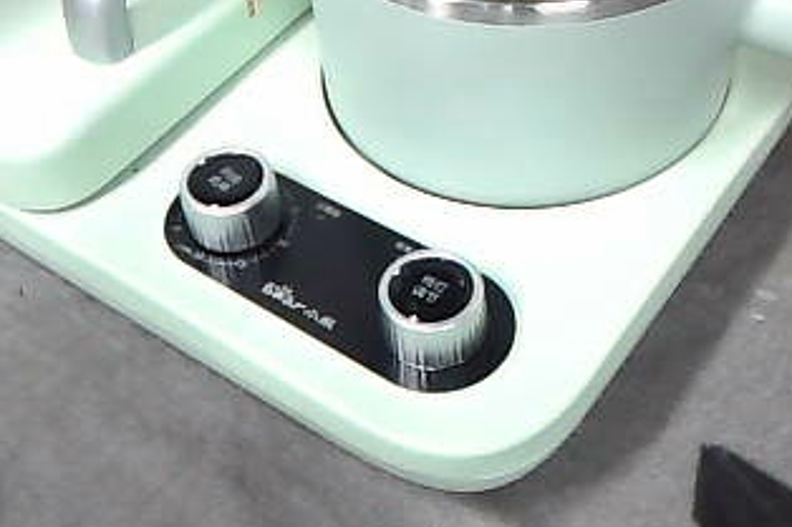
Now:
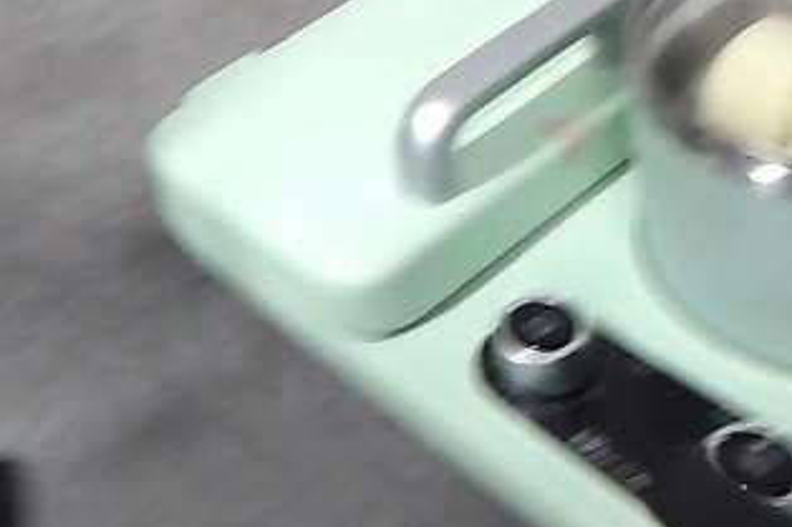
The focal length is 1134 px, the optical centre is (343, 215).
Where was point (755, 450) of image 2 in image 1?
[425, 280]
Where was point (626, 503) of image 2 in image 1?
[318, 347]
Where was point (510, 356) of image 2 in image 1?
[199, 213]
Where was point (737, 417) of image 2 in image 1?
[410, 249]
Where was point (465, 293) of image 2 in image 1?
[154, 153]
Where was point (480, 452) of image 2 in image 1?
[173, 315]
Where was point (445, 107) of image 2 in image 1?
out of view
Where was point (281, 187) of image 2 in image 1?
out of view
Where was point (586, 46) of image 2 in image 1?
out of view
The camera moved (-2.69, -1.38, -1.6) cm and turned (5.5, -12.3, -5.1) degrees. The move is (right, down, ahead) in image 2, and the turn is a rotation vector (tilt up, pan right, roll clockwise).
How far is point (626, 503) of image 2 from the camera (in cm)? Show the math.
Same point in image 1: (318, 347)
Lens distortion: small
Without the rotation = (318, 347) rotated by (-5.5, 12.3, 5.1) degrees = (548, 471)
Shift in x = 548 - 626 = -78 px
Pixels from centre = 548 - 343 = 205 px
Depth = (focal length * move right - pixels from centre * move ahead) / shift = (1134 * (-2.69) - 205 * (-1.6)) / (-78) = (-3050.46 - (-328)) / (-78) = -2722.46 / (-78) = 34.9 cm
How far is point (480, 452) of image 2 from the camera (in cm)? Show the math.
Same point in image 1: (173, 315)
Lens distortion: small
Without the rotation = (173, 315) rotated by (-5.5, 12.3, 5.1) degrees = (404, 420)
Shift in x = 404 - 480 = -76 px
Pixels from centre = 404 - 343 = 61 px
Depth = (focal length * move right - pixels from centre * move ahead) / shift = (1134 * (-2.69) - 61 * (-1.6)) / (-76) = (-3050.46 - (-97.6)) / (-76) = -2952.86 / (-76) = 38.9 cm
